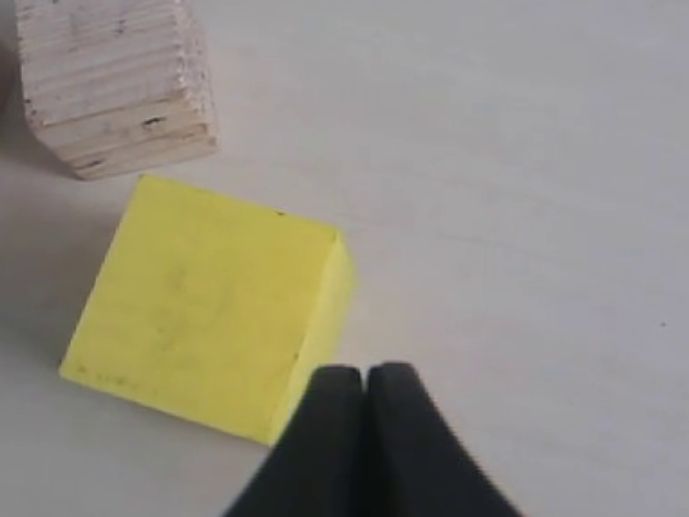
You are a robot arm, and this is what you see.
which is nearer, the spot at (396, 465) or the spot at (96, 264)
spot at (396, 465)
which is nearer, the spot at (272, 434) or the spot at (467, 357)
spot at (272, 434)
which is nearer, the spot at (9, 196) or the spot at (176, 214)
spot at (176, 214)
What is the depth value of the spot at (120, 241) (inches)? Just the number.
9.7
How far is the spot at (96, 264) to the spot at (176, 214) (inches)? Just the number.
2.9
